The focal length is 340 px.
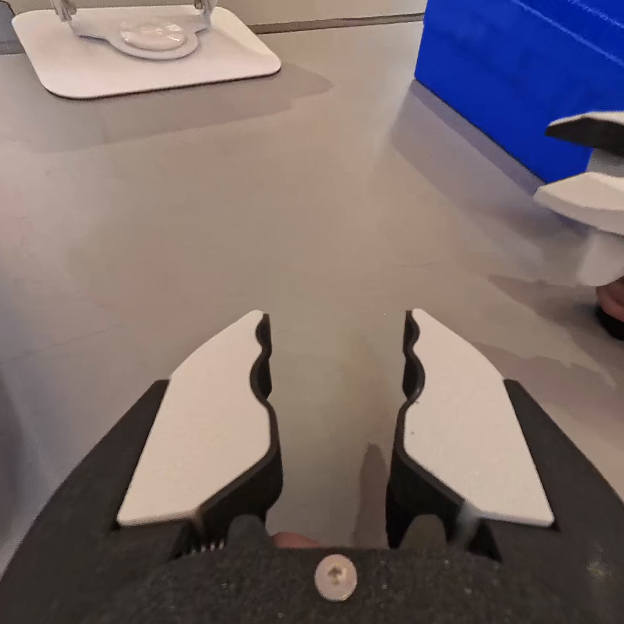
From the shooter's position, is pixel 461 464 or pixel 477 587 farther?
pixel 461 464

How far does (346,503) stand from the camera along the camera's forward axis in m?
0.164

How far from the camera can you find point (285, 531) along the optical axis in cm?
15.6

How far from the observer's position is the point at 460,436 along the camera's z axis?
7.0 centimetres

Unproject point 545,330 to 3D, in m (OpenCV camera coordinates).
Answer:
(0.170, 0.014, 0.234)

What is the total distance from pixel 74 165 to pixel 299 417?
0.846 feet

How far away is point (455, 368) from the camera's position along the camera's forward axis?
0.298 ft

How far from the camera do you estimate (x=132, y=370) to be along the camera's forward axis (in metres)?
0.197

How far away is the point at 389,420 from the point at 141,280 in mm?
177

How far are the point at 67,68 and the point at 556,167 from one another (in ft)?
1.514

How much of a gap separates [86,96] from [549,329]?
16.70 inches

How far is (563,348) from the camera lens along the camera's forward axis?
226 mm

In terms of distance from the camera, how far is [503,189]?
1.067 ft

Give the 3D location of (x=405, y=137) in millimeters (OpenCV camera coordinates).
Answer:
(99, -175, 357)

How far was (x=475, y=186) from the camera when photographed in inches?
12.72

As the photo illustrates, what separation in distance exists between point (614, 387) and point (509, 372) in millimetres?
76

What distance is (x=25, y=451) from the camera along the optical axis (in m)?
0.170

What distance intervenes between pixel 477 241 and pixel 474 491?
0.263m

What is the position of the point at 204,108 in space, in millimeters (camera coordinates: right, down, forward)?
(-96, -186, 348)
